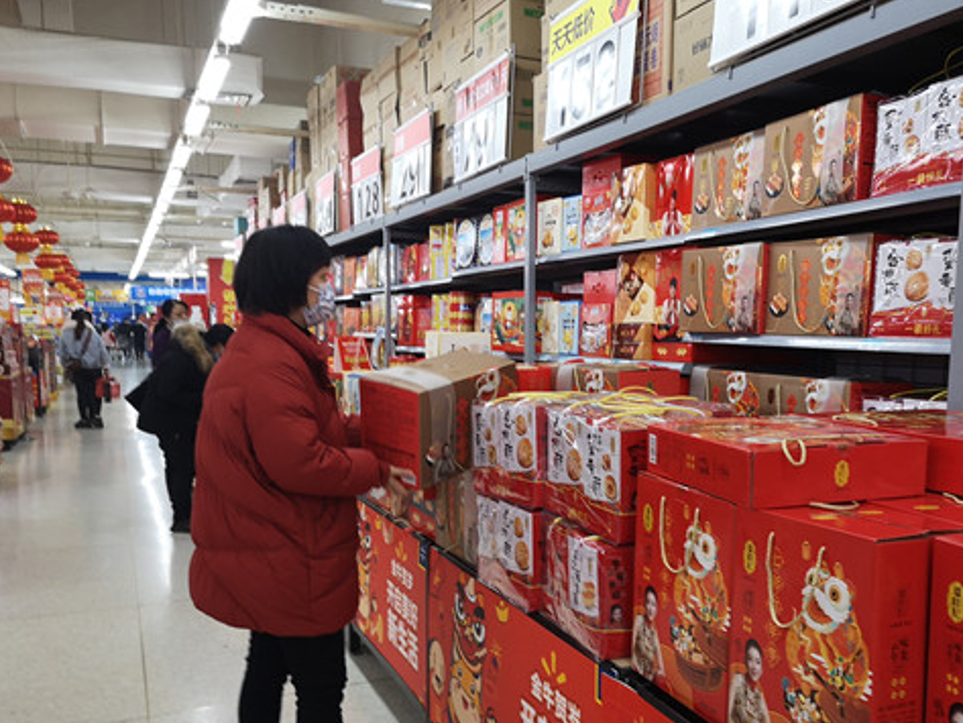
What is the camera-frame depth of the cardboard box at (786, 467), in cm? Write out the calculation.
Edges: (646, 460), (926, 460)
True size parallel to the image plane ≈ 51.5 cm
Apparent size = 926 - 646 = 280 px
Focal length ≈ 950 px
Distance = focal length · true size / apparent size = 950 · 51.5 / 280 = 174.7 cm
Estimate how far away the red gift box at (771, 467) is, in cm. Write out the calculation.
Edges: (646, 461), (926, 461)
True size parallel to the image plane ≈ 51.5 cm
Apparent size = 926 - 646 = 280 px
Distance = focal length · true size / apparent size = 950 · 51.5 / 280 = 174.7 cm
